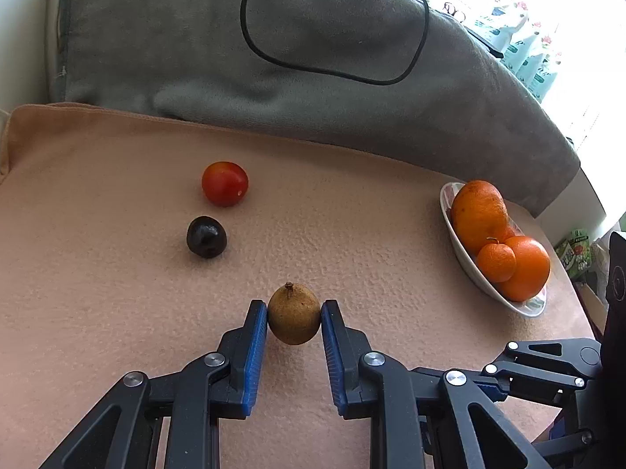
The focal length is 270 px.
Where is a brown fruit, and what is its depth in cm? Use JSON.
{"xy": [294, 314], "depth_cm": 11.6}
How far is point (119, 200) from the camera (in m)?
0.159
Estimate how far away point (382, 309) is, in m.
0.169
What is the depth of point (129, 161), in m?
0.183
